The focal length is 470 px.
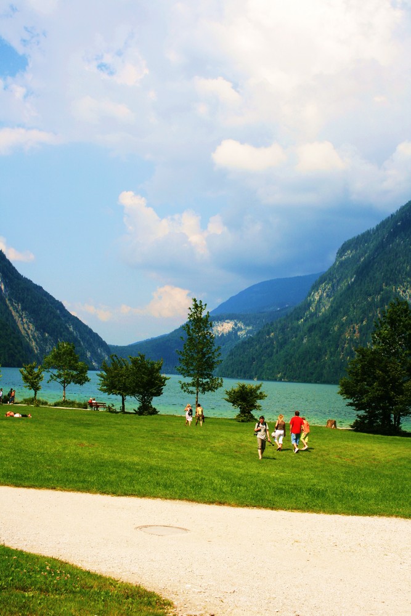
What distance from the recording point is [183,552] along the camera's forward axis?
10.4m

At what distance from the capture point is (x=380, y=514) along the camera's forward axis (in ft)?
51.9

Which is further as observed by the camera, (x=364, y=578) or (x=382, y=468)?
(x=382, y=468)

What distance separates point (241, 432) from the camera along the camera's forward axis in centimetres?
3900

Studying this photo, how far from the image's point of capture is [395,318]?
51.3m

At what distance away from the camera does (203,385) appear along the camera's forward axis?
190 ft

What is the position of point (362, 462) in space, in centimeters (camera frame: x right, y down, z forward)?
(888, 876, 2645)

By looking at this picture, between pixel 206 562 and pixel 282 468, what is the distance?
14.3m

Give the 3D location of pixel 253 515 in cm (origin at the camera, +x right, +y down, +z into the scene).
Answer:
(150, 648, 1458)

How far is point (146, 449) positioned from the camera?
1021 inches

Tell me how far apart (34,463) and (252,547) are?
12.2 meters

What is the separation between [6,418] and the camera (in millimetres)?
38062

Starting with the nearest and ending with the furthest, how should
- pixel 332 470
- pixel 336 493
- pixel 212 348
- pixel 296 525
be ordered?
pixel 296 525 → pixel 336 493 → pixel 332 470 → pixel 212 348

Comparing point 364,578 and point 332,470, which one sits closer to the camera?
point 364,578

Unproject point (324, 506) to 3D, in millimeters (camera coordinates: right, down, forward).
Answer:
(4133, 6886, 16266)

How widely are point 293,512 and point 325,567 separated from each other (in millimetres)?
5544

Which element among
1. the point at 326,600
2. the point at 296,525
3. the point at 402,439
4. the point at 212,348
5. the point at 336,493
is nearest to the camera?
the point at 326,600

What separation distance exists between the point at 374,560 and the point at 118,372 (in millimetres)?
52141

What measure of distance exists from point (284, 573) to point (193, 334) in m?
49.2

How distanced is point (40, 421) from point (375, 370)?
107ft

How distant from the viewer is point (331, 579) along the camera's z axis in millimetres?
9320

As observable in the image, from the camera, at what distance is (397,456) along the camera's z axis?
96.6 feet

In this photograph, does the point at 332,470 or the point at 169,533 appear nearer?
the point at 169,533
